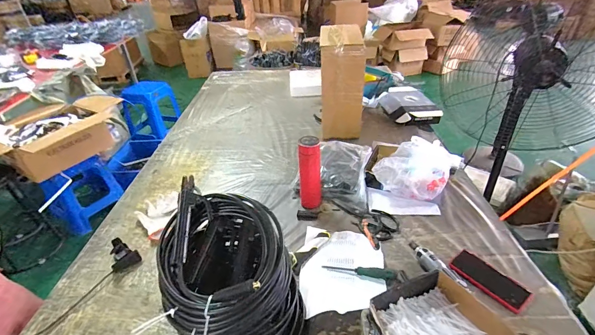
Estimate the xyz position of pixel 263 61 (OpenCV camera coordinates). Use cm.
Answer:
(-30.4, -93.6, 280.1)

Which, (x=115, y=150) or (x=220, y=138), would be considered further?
(x=115, y=150)

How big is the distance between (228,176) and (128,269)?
1.495 feet

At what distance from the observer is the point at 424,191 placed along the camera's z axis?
3.021 ft

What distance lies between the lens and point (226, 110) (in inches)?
65.30

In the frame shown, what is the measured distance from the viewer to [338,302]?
0.693 m

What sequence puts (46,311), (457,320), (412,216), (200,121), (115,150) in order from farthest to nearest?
(115,150), (200,121), (412,216), (46,311), (457,320)

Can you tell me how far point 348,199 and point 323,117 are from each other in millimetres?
427

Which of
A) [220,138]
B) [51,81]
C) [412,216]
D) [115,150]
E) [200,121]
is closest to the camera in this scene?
[412,216]

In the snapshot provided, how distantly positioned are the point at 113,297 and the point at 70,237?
142.0cm

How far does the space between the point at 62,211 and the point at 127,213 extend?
52.55 inches

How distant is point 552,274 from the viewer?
160.1cm

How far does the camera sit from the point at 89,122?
1815 millimetres

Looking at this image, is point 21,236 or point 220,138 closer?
point 220,138

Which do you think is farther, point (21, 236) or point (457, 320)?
point (21, 236)

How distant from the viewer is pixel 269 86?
6.352 feet

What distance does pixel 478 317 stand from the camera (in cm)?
60.2

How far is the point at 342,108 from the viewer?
4.110 feet

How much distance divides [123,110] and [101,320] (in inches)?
86.85

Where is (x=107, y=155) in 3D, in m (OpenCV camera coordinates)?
(-1.414, -0.088, 2.345)

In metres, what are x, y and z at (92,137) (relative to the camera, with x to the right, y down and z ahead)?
(-1.208, -0.178, 1.862)

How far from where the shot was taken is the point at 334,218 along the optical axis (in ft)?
3.117

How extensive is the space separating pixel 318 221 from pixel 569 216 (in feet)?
4.498
